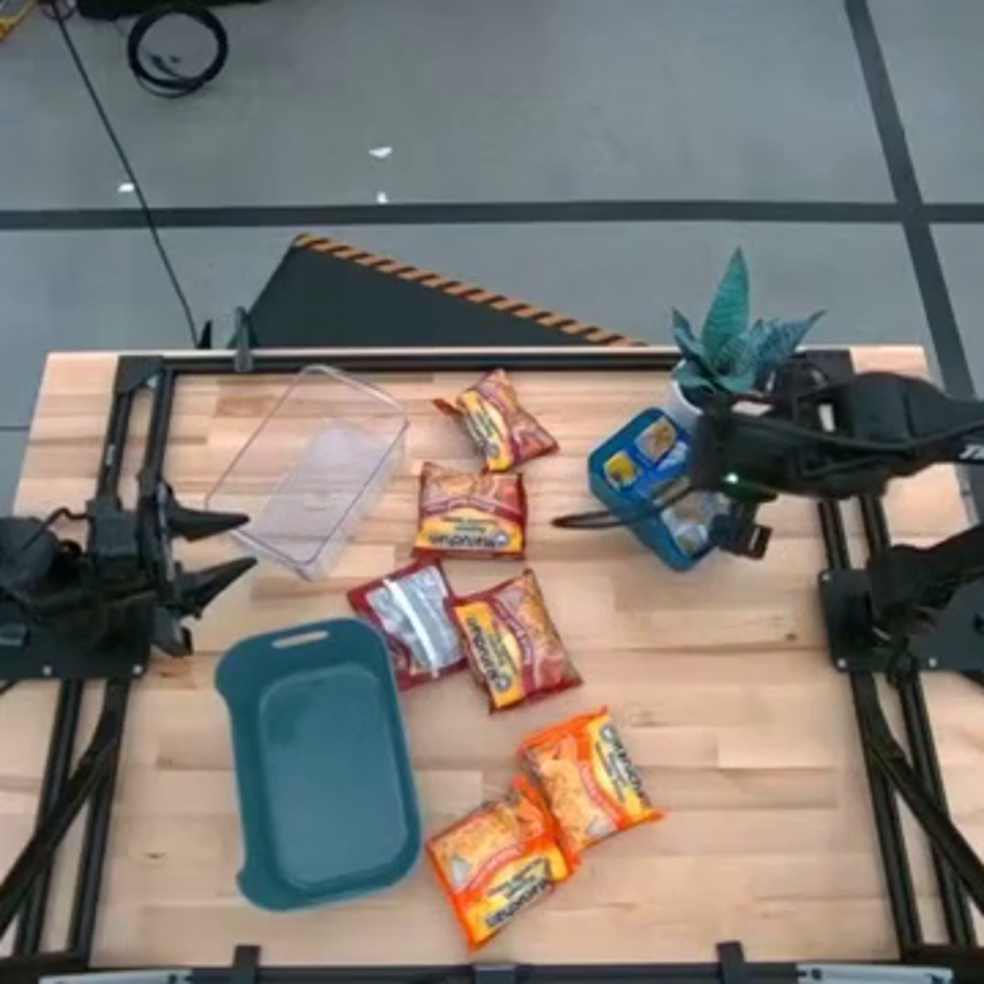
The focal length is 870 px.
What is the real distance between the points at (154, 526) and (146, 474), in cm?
5.1
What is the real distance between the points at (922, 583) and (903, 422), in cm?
32.2
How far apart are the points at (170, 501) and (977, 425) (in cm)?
68.4
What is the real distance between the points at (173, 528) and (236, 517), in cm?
6.4
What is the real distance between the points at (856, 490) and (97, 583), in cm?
65.8
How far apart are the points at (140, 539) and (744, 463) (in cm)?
53.9
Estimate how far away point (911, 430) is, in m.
0.63
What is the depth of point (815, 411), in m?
0.68
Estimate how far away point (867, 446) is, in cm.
63.2
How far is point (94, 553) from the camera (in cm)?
80.1
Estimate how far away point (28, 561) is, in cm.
72.3
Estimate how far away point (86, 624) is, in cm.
91.1
